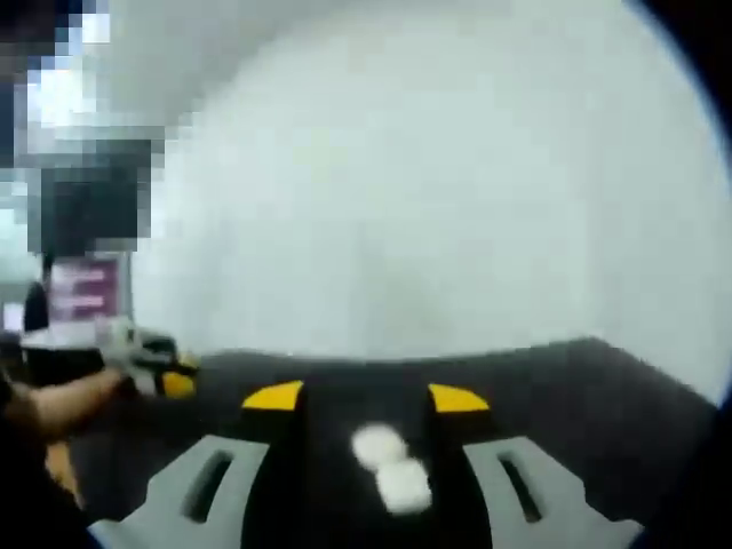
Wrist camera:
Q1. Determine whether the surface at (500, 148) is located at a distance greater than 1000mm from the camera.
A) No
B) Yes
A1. A) No

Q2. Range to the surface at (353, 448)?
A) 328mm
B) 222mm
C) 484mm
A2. B) 222mm

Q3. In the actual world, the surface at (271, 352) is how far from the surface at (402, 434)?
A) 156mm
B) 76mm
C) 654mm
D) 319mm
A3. C) 654mm

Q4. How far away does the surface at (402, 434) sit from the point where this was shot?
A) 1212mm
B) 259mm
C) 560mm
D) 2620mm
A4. B) 259mm

